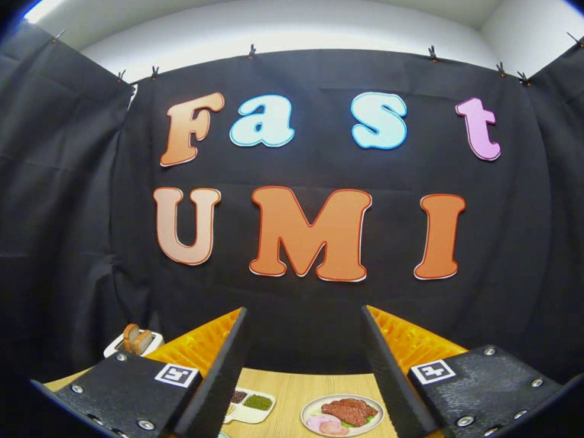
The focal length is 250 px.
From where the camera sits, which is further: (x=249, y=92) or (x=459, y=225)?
(x=249, y=92)

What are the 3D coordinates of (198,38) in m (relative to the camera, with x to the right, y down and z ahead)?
(-0.505, -1.047, 0.888)

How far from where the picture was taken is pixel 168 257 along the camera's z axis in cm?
86.3

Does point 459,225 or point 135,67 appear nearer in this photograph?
point 459,225

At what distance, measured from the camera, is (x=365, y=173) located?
715 millimetres

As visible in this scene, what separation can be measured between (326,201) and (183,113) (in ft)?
2.261

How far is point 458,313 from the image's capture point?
25.60 inches

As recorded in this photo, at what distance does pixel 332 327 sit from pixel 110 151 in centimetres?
119.5

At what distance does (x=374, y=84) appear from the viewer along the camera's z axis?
0.717 metres

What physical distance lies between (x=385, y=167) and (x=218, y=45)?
3.293 feet

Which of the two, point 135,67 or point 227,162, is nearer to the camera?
point 227,162

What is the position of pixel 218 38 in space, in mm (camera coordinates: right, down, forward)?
(-380, -995, 869)

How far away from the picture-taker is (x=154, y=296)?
0.899 meters

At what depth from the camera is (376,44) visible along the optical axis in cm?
74.6

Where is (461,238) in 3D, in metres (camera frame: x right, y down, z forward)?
(0.524, 0.076, 0.651)

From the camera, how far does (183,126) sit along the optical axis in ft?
2.777

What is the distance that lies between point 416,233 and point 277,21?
4.005 ft

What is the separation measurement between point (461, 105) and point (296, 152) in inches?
24.67

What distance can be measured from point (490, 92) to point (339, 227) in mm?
863

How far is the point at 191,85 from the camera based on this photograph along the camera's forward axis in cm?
85.4

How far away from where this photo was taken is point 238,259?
2.616ft
